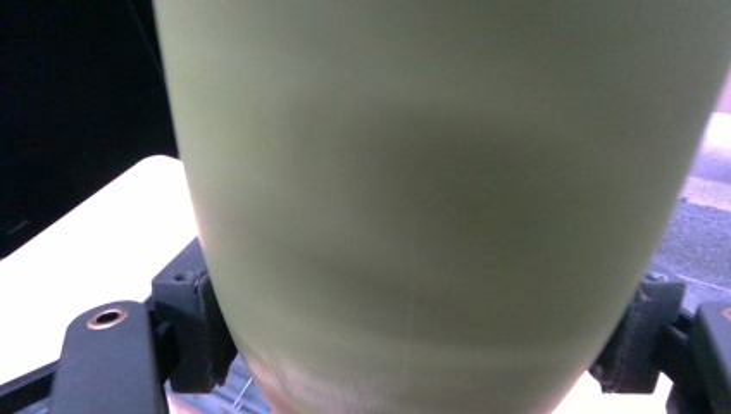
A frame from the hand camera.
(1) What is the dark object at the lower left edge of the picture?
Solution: It is one of the gripper's fingers.
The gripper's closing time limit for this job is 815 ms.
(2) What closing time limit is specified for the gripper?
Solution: 815 ms.
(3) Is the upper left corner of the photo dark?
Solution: Yes, it is.
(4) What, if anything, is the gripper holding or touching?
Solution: The gripper appears to be holding a smooth, pale green object that tapers towards the bottom.
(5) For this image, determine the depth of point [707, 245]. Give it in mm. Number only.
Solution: 1185
